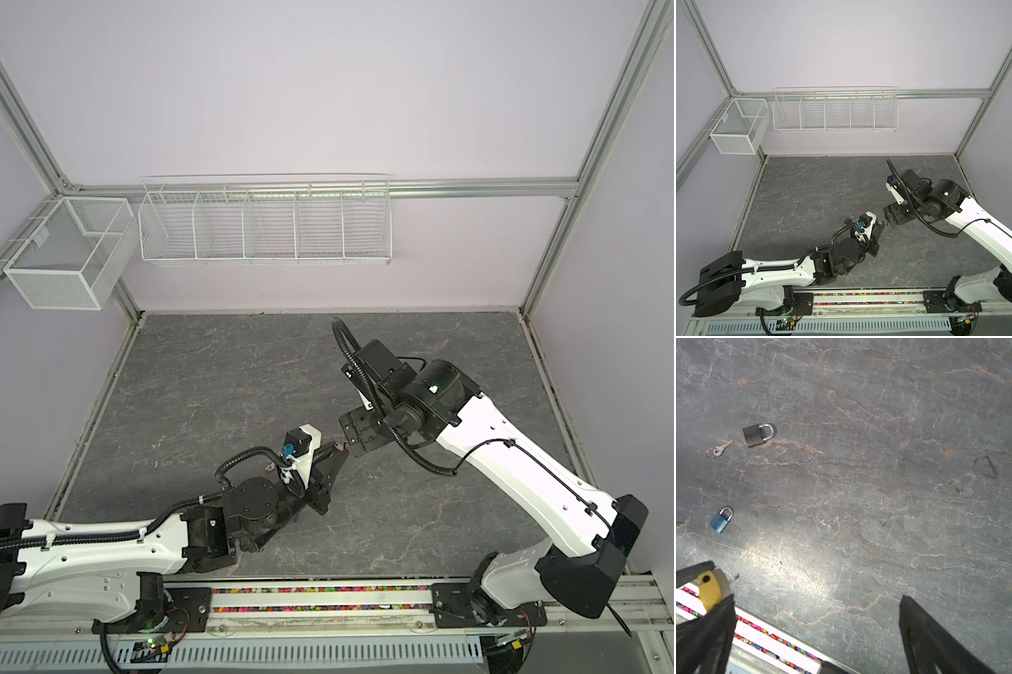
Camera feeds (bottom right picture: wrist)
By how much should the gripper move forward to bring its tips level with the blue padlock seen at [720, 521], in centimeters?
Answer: Something like 22 centimeters.
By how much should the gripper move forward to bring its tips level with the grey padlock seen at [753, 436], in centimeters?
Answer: Something like 28 centimeters.
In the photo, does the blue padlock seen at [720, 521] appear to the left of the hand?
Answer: yes
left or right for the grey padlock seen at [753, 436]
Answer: Left, judging by the image.
